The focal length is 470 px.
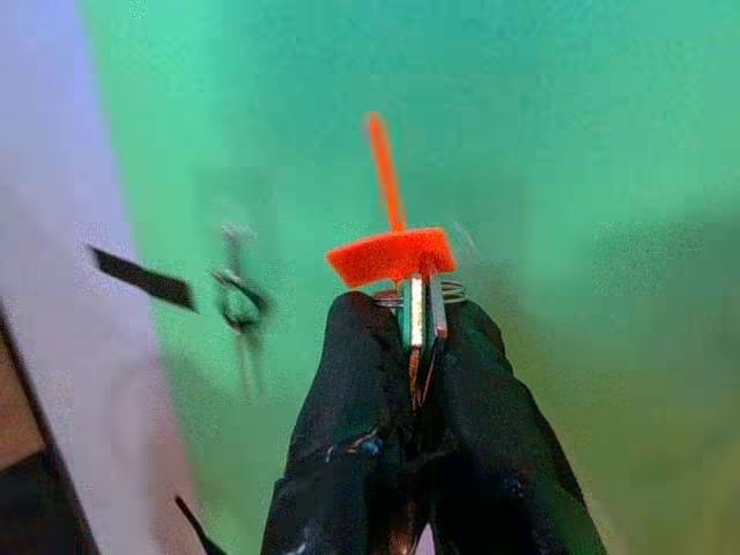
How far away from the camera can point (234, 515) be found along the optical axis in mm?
308

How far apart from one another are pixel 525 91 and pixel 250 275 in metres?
0.13

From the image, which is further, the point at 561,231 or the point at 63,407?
the point at 63,407

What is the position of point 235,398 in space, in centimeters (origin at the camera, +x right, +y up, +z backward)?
(-7.1, -6.7, -24.8)

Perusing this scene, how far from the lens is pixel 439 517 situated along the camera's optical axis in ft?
0.22

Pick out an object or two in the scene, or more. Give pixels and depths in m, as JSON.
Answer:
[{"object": "orange tag", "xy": [390, 254], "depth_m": 0.099}]

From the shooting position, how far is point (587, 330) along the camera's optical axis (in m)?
0.12

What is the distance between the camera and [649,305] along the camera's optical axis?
0.11 metres

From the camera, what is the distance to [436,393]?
0.07m

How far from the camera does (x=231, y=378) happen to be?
0.795ft

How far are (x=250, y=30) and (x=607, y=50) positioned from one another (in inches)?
4.38

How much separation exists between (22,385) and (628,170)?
24.72 inches

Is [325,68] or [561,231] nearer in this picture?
[561,231]

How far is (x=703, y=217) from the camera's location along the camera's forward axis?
10.2cm

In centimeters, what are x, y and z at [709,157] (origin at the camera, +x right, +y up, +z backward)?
(7.2, 2.4, -9.8)

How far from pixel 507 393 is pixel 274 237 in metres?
0.13

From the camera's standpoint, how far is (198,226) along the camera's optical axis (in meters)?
0.21
